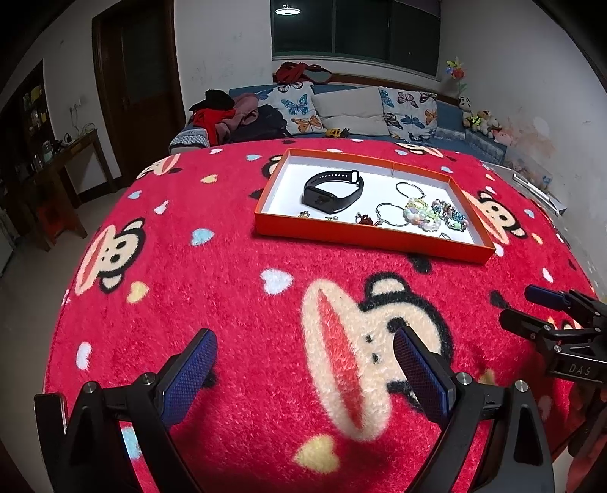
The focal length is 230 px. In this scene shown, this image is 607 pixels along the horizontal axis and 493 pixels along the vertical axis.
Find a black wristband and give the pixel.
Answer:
(334, 190)

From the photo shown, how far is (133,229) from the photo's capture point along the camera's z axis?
285mm

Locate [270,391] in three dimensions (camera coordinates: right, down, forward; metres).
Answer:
(-0.025, 0.095, 0.154)

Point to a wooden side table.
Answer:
[65, 159]

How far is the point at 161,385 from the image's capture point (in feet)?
0.208

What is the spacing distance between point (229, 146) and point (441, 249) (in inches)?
19.18

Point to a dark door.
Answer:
(133, 83)

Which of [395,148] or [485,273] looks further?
[395,148]

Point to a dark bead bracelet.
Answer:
(452, 214)

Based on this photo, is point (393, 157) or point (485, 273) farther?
point (393, 157)

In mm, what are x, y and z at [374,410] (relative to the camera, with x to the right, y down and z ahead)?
(52, 109, 142)

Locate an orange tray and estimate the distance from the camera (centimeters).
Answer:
[364, 238], 24.5 centimeters

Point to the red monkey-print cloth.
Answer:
(235,296)

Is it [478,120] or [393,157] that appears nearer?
[393,157]

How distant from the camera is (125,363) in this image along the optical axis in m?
0.155

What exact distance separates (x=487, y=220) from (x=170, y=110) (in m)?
2.388

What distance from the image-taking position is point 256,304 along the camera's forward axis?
0.674 ft

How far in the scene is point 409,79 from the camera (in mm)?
1867

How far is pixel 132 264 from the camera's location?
237 mm

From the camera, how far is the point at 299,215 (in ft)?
0.942

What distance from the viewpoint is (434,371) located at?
7.1cm

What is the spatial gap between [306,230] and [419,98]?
210.1 cm

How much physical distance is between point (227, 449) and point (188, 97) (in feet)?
7.335
